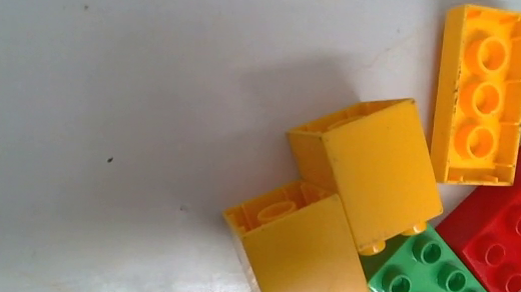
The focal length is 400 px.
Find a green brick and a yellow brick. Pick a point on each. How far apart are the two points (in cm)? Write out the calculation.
Green brick: pixel (417, 267), depth ≈ 13.9 cm
Yellow brick: pixel (488, 42), depth ≈ 14.2 cm
Gap across the image ≈ 8.6 cm
Depth gap = 14.2 - 13.9 = 0.3 cm
Straight-line distance = √(gap across the image² + depth gap²) = √(8.6² + 0.3²) = 8.6 cm
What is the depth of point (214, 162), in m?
0.137
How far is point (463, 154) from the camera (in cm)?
14.6
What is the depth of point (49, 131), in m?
0.124
